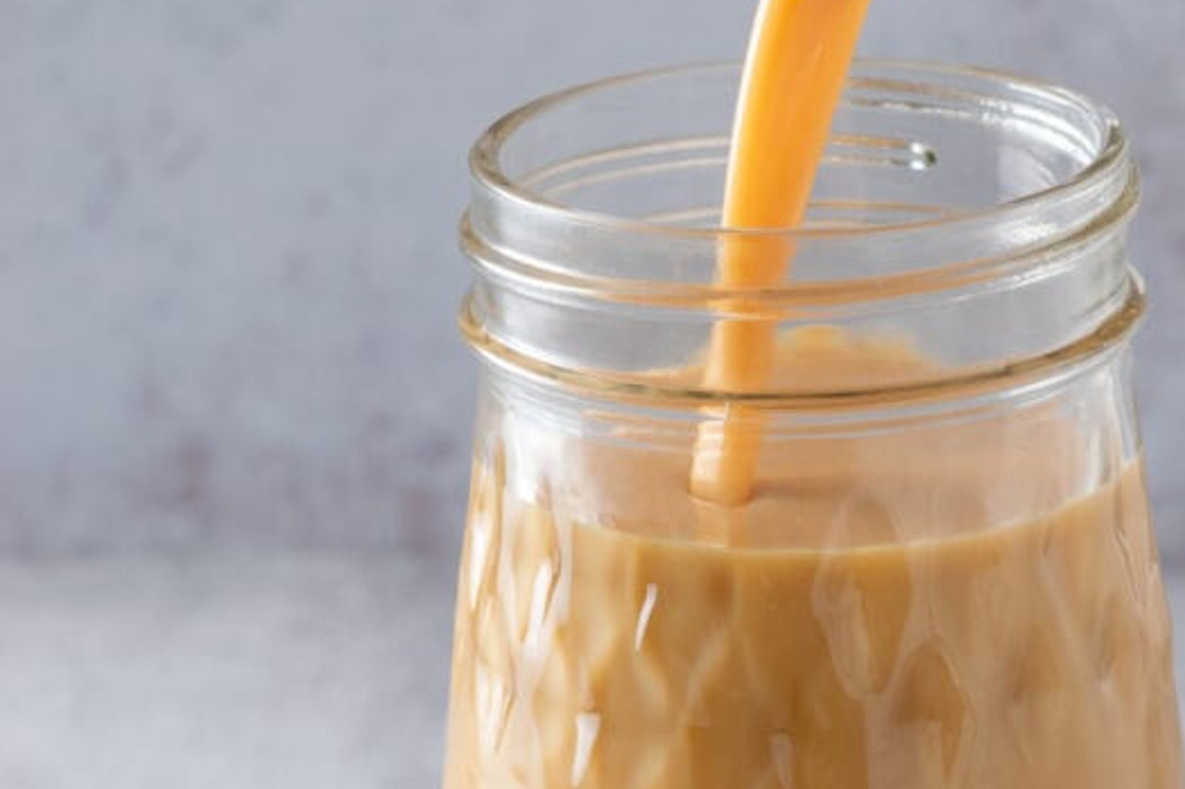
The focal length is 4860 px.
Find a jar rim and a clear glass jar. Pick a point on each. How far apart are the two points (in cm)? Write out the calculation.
Jar rim: at (828, 252), depth ≈ 51.3 cm
Clear glass jar: at (815, 783), depth ≈ 49.3 cm
Offset across the image ≈ 5.7 cm
Depth offset = 51.3 − 49.3 = 2.0 cm
Total distance = √(offset across the image² + depth offset²) = √(5.7² + 2.0²) = 6.0 cm
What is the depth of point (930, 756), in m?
0.495
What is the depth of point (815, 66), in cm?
49.5
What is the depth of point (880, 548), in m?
0.490
